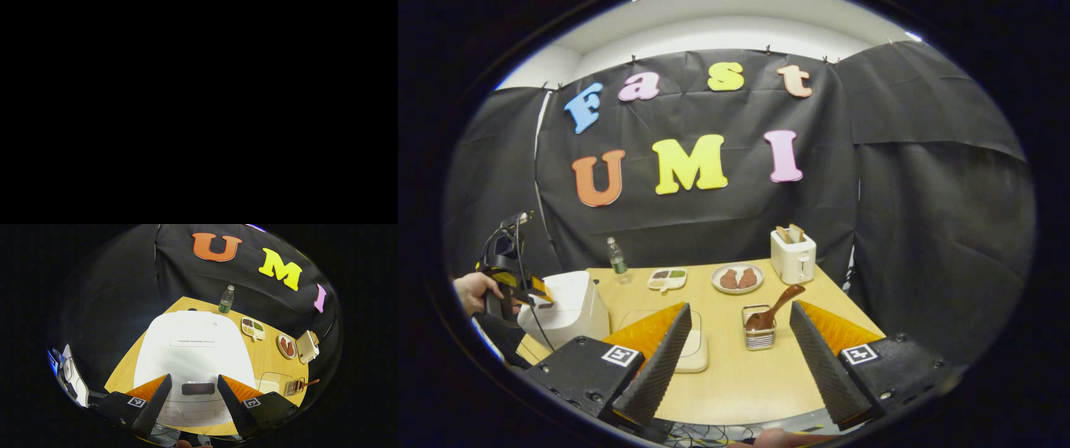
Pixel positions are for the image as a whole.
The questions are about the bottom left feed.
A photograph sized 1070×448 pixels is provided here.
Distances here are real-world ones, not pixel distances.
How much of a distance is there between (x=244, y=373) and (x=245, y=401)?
106 mm

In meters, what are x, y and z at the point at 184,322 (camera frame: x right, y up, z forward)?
(-0.033, 0.041, 0.237)

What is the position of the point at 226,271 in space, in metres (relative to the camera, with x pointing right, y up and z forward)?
(0.174, 0.467, 0.473)

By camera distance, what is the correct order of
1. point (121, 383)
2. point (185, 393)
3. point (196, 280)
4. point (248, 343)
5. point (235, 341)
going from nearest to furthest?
point (185, 393)
point (235, 341)
point (121, 383)
point (248, 343)
point (196, 280)

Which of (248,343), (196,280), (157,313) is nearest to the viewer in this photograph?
(248,343)

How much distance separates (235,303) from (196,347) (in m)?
0.595

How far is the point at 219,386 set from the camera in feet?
0.447

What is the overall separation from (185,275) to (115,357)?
934 mm

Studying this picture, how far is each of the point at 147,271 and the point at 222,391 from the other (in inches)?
31.52

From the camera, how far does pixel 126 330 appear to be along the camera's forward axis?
2.084 ft

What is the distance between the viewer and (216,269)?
47.4 cm

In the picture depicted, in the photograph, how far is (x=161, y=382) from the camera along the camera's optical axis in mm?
121

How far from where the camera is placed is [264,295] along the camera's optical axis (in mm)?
504

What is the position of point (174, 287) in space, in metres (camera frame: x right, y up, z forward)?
(-0.182, 0.433, 0.649)

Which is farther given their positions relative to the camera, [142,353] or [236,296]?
[236,296]

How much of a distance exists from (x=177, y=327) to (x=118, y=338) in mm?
691

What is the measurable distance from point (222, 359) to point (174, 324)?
0.143 metres

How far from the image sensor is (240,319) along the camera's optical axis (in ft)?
1.783

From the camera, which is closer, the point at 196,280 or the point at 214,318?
the point at 214,318

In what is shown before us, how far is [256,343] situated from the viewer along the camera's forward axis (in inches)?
17.16

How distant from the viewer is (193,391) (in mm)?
139

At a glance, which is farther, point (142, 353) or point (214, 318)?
point (214, 318)

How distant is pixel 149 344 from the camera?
18.7cm
